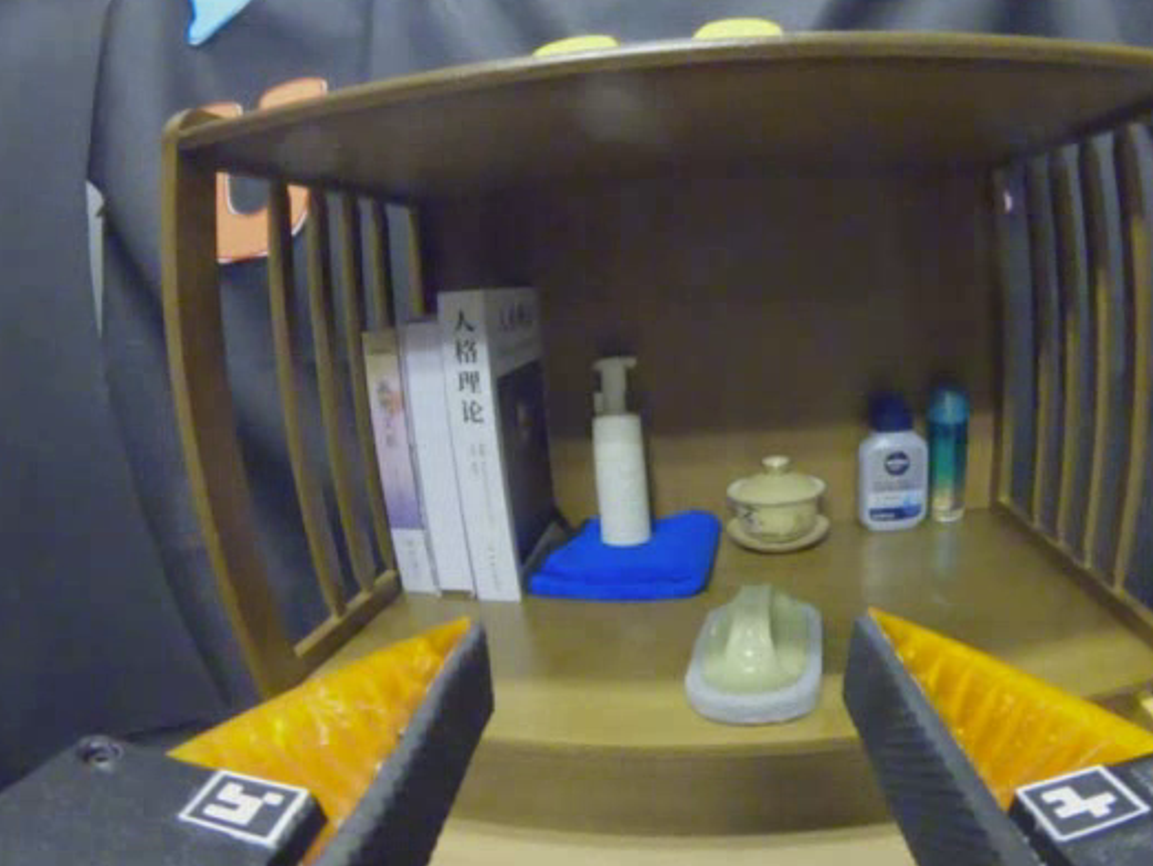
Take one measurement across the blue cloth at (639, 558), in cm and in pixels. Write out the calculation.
Actual size ≈ 14.5 cm
Opposite edges: (537, 568), (716, 551)
Apparent size = √((716 − 537)² + (568 − 551)²) = 180 px
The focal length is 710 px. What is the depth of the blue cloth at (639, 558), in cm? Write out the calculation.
Distance = focal length × actual size ÷ apparent size = 710 × 14.5 ÷ 180 = 57.2 cm
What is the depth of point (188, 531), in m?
0.97
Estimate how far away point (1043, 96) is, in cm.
33.5
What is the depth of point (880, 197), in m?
0.62
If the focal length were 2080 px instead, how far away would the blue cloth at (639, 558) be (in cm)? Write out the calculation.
Distance = focal length × actual size ÷ apparent size = 2080 × 14.5 ÷ 180 = 167.6 cm
